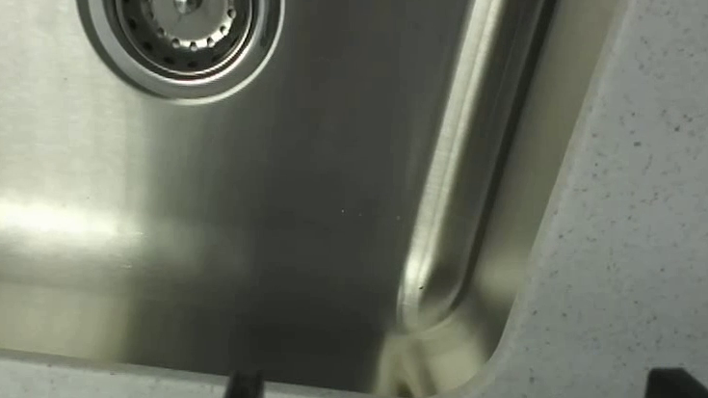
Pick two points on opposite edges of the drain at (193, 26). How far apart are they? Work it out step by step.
Real size ≈ 11.6 cm
Opposite edges: (85, 26), (278, 26)
Size in pixels = 278 - 85 = 193 px
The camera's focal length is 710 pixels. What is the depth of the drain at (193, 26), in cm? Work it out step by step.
Distance from the camera = focal length · real size / size in pixels = 710 · 11.6 / 193 = 42.7 cm
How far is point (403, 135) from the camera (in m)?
0.452
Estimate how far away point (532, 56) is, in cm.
39.6
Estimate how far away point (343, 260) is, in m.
0.485
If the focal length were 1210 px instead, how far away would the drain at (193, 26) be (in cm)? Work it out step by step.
Distance from the camera = focal length · real size / size in pixels = 1210 · 11.6 / 193 = 72.7 cm
